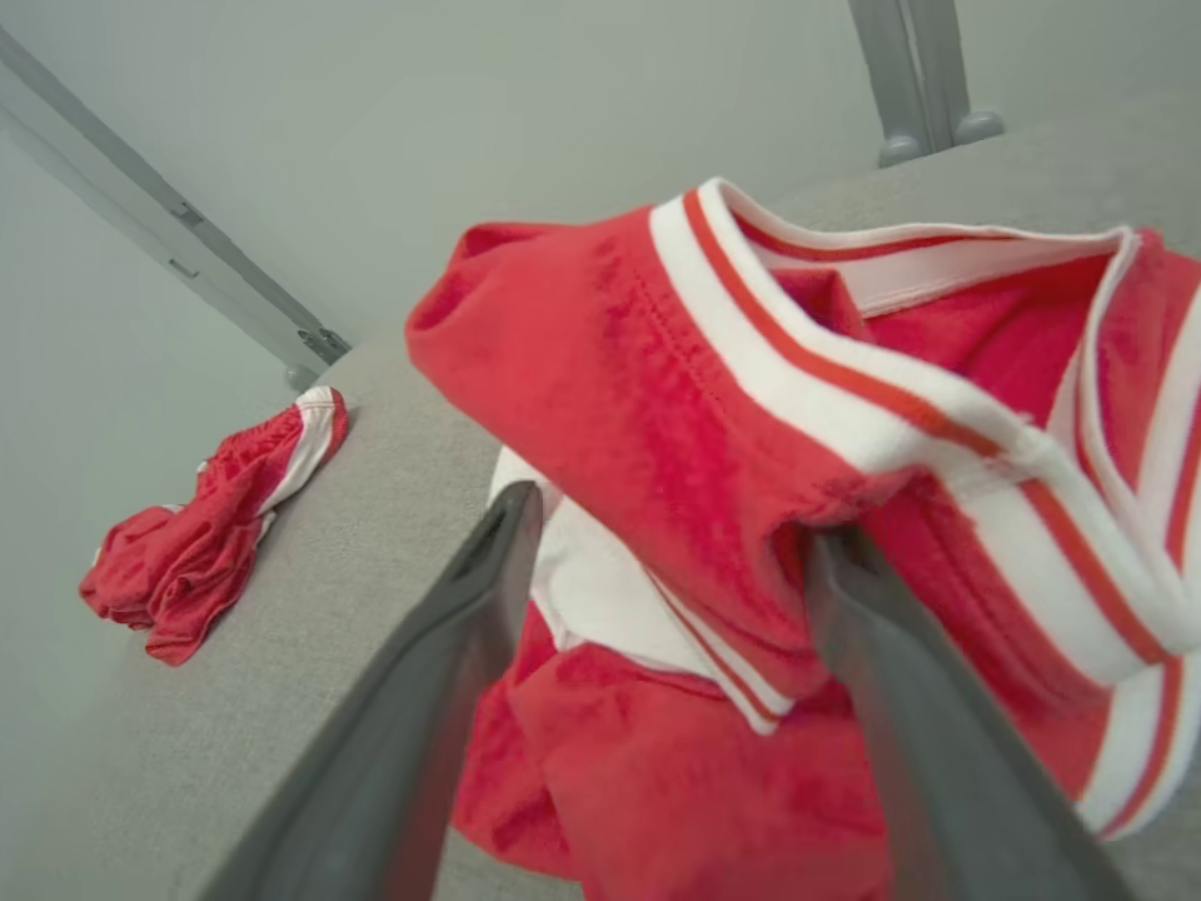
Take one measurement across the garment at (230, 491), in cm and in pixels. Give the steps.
Physical size ≈ 19.2 cm
Edges: (126, 623), (315, 387)
Size in the image = √((315 − 126)² + (623 − 387)²) = 302 px
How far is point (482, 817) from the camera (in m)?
0.173
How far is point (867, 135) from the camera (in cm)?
58.2
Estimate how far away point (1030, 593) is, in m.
0.094
